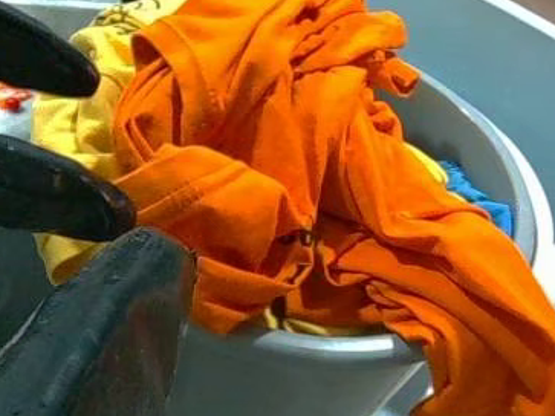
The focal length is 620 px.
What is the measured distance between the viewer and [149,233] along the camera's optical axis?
0.097m

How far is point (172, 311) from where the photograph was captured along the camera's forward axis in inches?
3.60

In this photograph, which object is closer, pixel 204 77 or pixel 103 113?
pixel 204 77

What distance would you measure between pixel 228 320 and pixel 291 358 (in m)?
0.040

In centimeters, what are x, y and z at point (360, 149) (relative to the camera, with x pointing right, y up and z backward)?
(5.0, 3.5, -37.8)

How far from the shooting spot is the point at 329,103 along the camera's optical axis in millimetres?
386

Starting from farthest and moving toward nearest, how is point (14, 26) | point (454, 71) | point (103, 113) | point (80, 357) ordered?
point (454, 71) → point (103, 113) → point (14, 26) → point (80, 357)

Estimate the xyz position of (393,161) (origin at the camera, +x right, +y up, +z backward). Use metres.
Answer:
(0.073, 0.029, -0.389)

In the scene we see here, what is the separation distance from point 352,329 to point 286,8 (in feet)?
0.638

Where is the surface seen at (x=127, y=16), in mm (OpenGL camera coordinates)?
(-108, 139, -481)

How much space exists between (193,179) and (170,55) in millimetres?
94

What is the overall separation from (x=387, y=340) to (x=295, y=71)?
0.583 ft

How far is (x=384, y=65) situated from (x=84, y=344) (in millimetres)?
413

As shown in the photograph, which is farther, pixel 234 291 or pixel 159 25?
pixel 159 25

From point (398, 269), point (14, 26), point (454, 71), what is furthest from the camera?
point (454, 71)

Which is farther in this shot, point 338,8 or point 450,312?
point 338,8

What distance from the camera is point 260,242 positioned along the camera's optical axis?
304mm

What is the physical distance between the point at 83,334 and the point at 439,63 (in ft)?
1.836

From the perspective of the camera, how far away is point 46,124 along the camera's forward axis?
0.415m

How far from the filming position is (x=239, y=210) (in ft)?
0.966

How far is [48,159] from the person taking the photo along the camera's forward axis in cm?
20.1

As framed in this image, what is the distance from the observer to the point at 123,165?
353 mm

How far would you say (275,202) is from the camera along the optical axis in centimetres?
30.5
